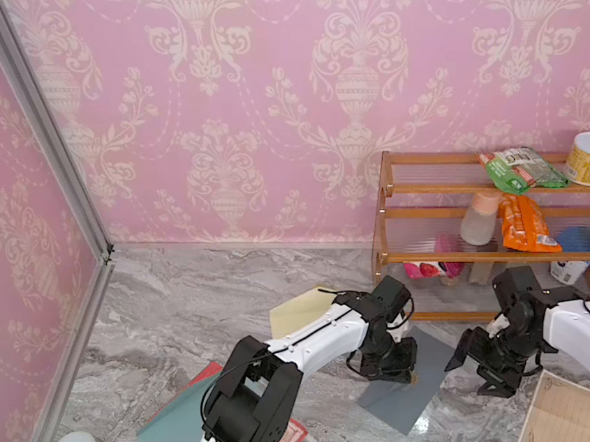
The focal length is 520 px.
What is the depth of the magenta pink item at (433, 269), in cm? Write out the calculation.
Physical size ≈ 11.6 cm
Endpoints: (405, 269), (461, 269)
Apparent size = 461 − 405 = 56 px
Distance from the camera = focal length × physical size / apparent size = 520 × 11.6 / 56 = 107.7 cm
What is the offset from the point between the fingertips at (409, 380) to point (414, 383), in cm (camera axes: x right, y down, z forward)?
1.0, 0.6, 0.4
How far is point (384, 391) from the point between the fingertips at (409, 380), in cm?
5.4
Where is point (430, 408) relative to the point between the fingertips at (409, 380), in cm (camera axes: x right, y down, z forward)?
3.4, 4.6, -2.9
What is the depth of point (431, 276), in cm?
109.9
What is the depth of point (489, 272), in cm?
110.0
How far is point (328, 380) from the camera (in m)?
1.008
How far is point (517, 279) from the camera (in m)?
0.780
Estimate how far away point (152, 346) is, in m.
1.056
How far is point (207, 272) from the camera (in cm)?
117.9
